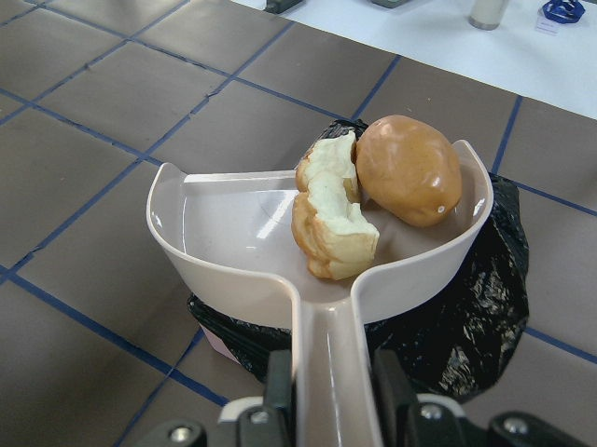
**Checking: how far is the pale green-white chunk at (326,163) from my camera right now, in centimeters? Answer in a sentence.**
The pale green-white chunk at (326,163) has a depth from the camera of 29.9 centimeters.

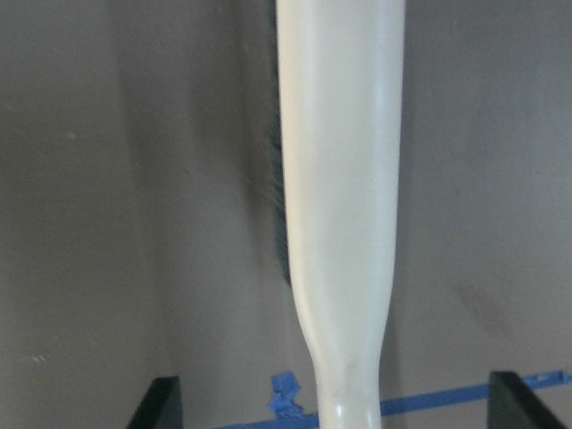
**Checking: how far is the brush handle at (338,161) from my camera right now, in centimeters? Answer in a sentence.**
The brush handle at (338,161) has a depth from the camera of 15.9 centimeters.

